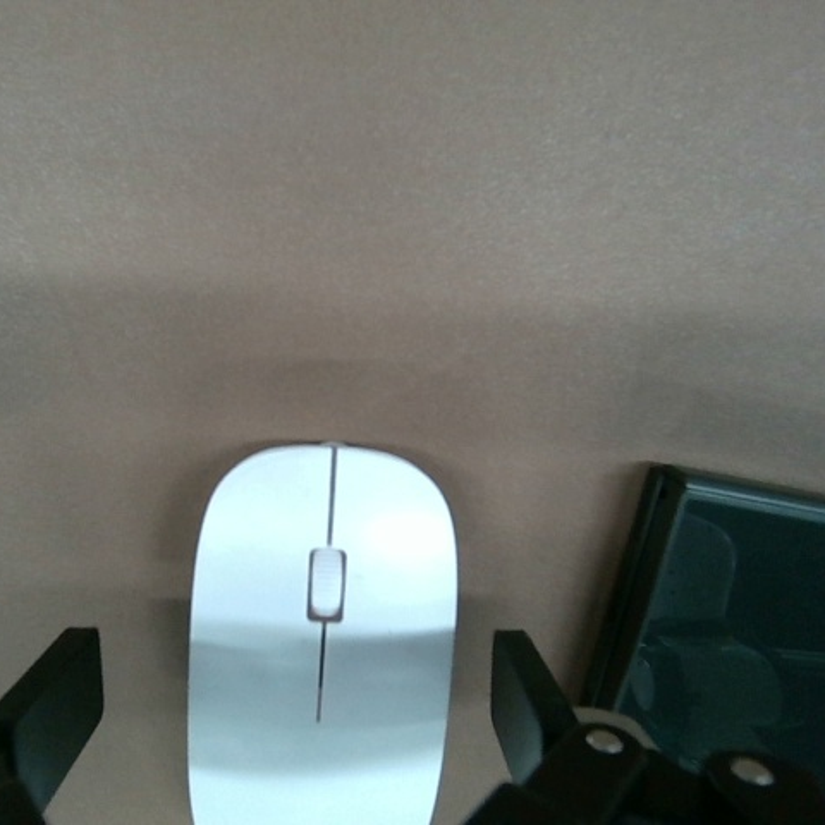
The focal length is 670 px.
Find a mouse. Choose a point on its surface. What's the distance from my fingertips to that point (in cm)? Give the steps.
Where the fingertips would meet: at (297, 671), depth: about 16.4 cm
Mouse: at (323, 617), depth: about 13.6 cm
Ahead = object depth - fingertip depth = 13.6 - 16.4 = -2.8 cm
Right of the fingertips: about 0.7 cm
Down from the fingertips: about -2.2 cm
Distance = sqrt(ahead^2 + right^2 + down^2) = sqrt((-2.8)^2 + 0.7^2 + (-2.2)^2) = 3.6 cm
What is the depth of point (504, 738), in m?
0.141
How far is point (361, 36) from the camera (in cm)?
13.6
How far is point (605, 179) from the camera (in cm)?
14.2
